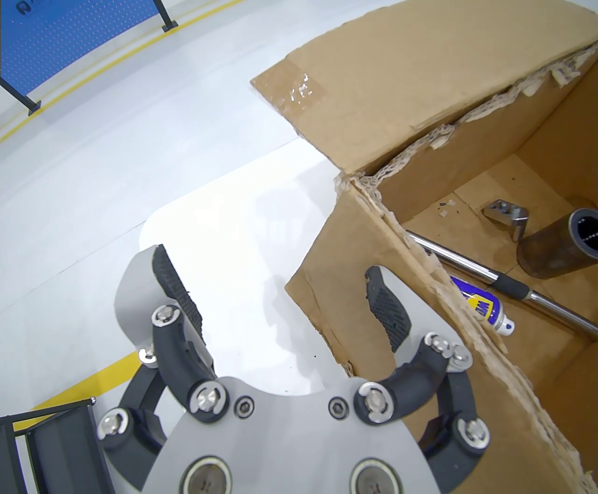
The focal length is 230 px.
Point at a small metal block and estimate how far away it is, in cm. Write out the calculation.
Position in the image: (506, 214)
Endpoints: (493, 202), (525, 229)
Size in the image = √((525 - 493)² + (229 - 202)²) = 42 px
True size ≈ 4.4 cm
Depth = focal length × true size / size in the image = 230 × 4.4 / 42 = 24.1 cm
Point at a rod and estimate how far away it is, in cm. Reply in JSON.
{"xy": [491, 277], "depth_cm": 22.7}
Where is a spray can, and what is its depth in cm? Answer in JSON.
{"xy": [481, 303], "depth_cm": 18.9}
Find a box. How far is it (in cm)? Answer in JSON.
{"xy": [421, 83], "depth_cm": 13.2}
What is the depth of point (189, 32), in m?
1.73
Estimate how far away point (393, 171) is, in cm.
13.2
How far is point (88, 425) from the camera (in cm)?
80.3
